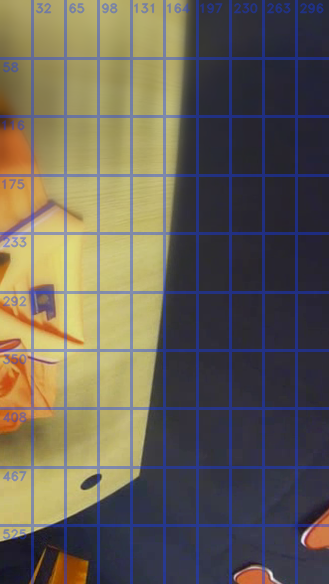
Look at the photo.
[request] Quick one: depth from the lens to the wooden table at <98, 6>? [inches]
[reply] Roughly 8 inches.
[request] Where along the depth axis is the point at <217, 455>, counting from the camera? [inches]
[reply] I'd estimate 18 inches.
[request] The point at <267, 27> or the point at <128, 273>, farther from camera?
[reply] The point at <128, 273> lies farther out.
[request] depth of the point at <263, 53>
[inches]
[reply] Approximately 9 inches.
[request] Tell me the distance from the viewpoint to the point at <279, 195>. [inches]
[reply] Roughly 11 inches from the viewpoint.
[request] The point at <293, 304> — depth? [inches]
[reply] Depth: 12 inches.
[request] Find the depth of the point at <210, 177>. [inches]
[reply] Looks like 13 inches.
